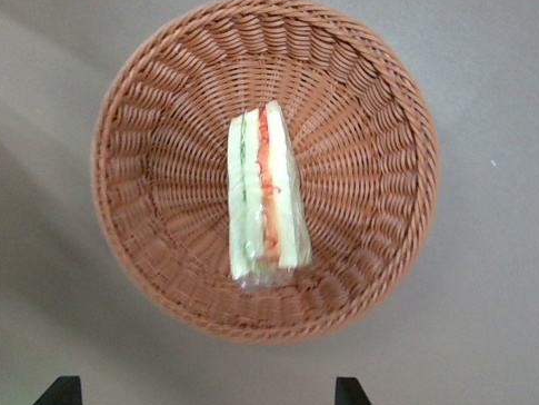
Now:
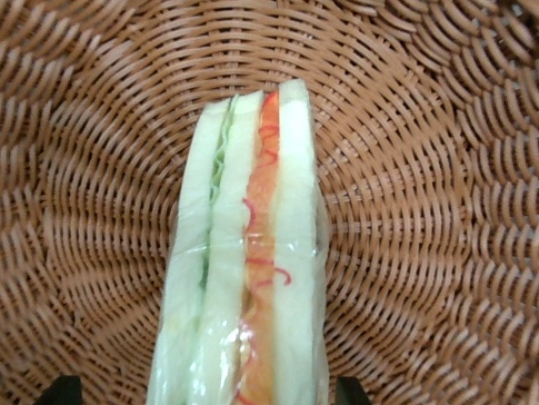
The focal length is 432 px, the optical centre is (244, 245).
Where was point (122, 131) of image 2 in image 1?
[190, 139]
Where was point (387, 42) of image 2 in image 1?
[317, 71]
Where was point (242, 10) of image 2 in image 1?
[242, 68]
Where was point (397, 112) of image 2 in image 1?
[327, 105]
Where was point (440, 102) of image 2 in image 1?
[349, 97]
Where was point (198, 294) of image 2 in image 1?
[243, 203]
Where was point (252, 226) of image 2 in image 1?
[262, 171]
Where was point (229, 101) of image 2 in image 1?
[242, 116]
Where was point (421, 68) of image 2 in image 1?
[336, 81]
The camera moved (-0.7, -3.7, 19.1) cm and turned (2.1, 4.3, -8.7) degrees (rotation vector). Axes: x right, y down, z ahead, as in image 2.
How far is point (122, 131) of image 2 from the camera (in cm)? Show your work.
Match in image 1: (190, 139)
Lens distortion: small
Corrected for the turn = (190, 139) rotated by (-2.1, -4.3, 8.7) degrees = (173, 145)
Parallax in x = 173 - 122 = 51 px
Pixels from centre = 173 - 244 = -71 px
Depth = (focal length * move right - pixels from centre * move ahead) / parallax = (432 * (-0.7) - (-71) * 19.1) / 51 = (-302.4 - (-1356.1)) / 51 = 1053.7 / 51 = 20.7 cm
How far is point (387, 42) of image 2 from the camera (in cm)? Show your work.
Match in image 1: (317, 71)
Lens distortion: small
Corrected for the turn = (317, 71) rotated by (-2.1, -4.3, 8.7) degrees = (307, 101)
Parallax in x = 307 - 387 = -80 px
Pixels from centre = 307 - 244 = 63 px
Depth = (focal length * move right - pixels from centre * move ahead) / parallax = (432 * (-0.7) - 63 * 19.1) / (-80) = (-302.4 - 1203.3) / (-80) = -1505.7 / (-80) = 18.8 cm
